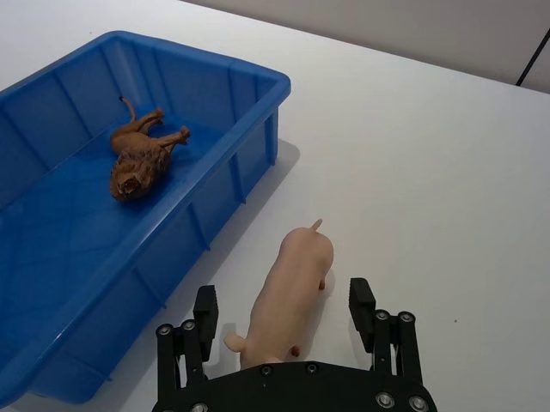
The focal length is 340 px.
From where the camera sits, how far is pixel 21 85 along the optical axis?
243 mm

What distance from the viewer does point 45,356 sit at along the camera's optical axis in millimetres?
127

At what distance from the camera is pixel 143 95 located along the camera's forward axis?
1.077ft

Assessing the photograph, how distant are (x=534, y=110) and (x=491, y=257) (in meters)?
0.20

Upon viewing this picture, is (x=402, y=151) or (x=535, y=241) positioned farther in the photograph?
(x=402, y=151)

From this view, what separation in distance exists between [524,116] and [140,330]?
1.264ft

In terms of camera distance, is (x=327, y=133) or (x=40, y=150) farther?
(x=327, y=133)

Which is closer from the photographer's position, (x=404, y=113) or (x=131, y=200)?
(x=131, y=200)

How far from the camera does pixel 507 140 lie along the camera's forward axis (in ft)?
1.01

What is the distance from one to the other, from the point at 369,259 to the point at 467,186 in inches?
4.49

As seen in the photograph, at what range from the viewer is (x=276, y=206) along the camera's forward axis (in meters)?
0.26

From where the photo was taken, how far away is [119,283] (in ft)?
0.50

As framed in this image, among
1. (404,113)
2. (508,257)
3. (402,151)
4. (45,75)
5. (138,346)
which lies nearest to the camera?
(138,346)

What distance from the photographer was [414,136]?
31.4cm

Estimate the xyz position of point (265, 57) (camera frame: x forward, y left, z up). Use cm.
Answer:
(40.9, 1.0, 18.1)

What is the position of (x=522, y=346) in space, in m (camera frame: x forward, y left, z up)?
(0.193, -0.143, -0.081)

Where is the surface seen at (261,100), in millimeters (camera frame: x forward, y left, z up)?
(229, 8, 72)

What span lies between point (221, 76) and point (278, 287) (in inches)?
7.09

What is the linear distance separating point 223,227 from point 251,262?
1.40 inches

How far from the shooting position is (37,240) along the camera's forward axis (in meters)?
0.24

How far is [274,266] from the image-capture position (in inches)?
7.04

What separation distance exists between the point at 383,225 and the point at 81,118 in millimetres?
266

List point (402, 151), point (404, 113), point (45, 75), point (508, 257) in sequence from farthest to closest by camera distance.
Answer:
point (404, 113) > point (402, 151) > point (45, 75) > point (508, 257)
